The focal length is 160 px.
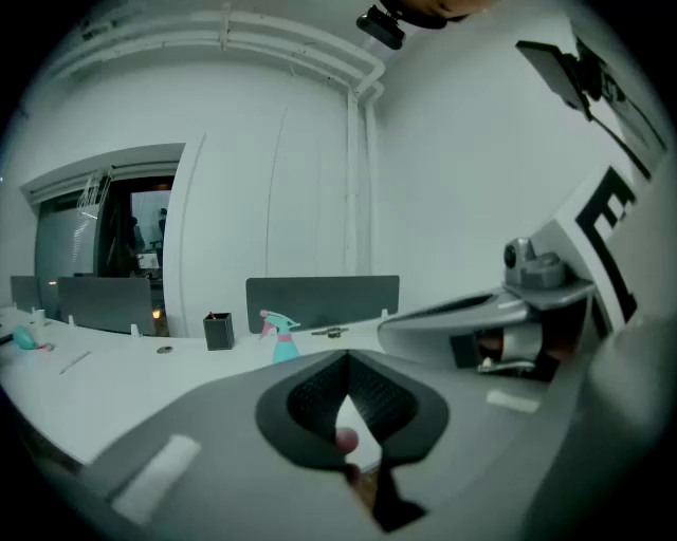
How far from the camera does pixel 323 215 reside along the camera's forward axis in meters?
0.992

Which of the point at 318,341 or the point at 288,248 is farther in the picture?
the point at 288,248

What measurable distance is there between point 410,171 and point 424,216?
385mm

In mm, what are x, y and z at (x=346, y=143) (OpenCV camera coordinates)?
(42, -1001, 1068)

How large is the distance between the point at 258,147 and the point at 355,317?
3.759ft

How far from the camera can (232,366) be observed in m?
0.380

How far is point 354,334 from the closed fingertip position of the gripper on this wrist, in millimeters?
602

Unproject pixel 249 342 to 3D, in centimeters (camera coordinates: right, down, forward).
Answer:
(-35.2, 28.2, 53.2)

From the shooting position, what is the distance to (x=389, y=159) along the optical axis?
117.1 cm

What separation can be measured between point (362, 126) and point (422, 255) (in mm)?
1250

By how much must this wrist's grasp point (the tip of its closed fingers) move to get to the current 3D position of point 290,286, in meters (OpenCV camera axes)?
(-0.218, 0.018, 0.532)

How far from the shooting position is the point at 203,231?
66.0cm

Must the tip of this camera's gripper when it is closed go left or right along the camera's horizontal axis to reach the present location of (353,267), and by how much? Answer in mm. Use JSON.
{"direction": "right", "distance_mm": 71}

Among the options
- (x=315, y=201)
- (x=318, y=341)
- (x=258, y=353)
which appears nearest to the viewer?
(x=258, y=353)

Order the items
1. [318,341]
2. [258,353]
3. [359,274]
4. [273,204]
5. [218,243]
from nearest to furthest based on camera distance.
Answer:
[258,353] < [318,341] < [218,243] < [273,204] < [359,274]

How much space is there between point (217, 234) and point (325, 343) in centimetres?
75.6

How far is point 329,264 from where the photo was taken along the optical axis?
101.8 cm

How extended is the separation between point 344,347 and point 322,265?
55.2 cm

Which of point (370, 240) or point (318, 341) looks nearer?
point (318, 341)

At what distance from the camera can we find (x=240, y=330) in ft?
2.488

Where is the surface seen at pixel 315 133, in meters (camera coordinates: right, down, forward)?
(-0.184, -0.990, 0.946)

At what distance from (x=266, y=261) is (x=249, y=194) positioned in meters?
0.388

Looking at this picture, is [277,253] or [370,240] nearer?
[277,253]

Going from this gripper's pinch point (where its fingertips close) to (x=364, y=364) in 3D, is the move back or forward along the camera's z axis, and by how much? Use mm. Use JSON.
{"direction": "back", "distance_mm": 26}

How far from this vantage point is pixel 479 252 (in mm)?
652

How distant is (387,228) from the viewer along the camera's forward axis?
3.779ft

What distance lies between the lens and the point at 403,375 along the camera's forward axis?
2.61 inches
